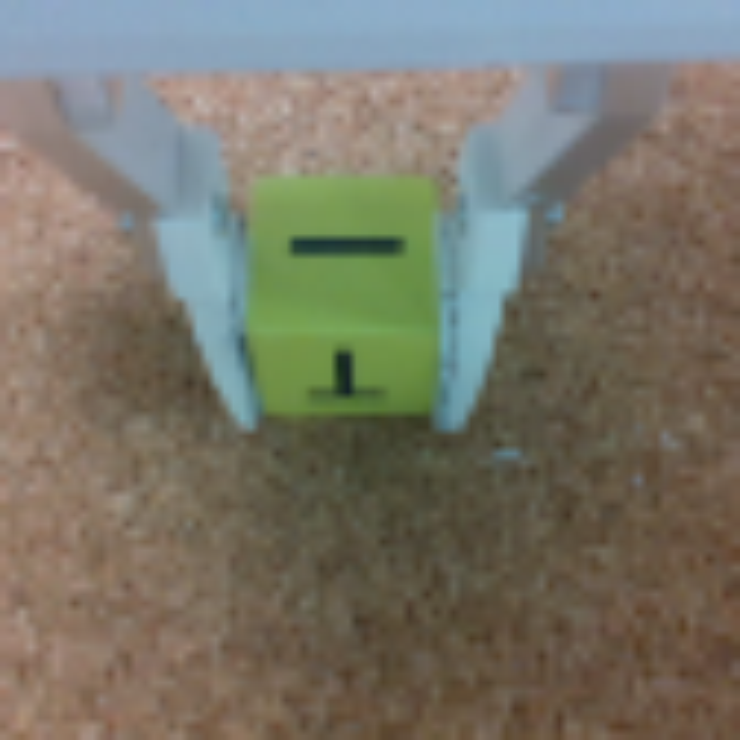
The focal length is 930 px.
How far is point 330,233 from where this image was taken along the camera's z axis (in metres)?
0.152

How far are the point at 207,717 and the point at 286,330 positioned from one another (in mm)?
59

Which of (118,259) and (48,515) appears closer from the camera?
(48,515)

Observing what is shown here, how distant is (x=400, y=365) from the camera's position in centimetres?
15.5

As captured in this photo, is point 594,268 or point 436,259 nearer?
point 436,259

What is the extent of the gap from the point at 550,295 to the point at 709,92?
5.9 cm

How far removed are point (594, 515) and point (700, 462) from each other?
0.066 feet

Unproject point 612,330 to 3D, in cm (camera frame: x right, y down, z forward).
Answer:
(4.1, -0.7, 16.5)

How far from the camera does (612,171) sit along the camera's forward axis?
181mm

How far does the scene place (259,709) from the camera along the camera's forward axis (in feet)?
0.448

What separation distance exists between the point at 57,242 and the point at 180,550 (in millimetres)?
68

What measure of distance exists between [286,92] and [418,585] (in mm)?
109

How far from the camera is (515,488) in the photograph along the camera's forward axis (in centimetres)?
15.2

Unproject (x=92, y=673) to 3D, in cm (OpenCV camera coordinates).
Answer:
(-4.3, 4.5, 14.0)

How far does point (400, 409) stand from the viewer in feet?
0.514

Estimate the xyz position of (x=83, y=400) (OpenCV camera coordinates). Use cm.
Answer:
(-5.1, 0.5, 16.2)

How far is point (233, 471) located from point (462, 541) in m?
0.040

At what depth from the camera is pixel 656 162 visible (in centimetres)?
18.2

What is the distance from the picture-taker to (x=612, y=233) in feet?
0.573

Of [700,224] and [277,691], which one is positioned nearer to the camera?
[277,691]

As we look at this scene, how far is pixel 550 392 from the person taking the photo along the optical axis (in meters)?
0.160
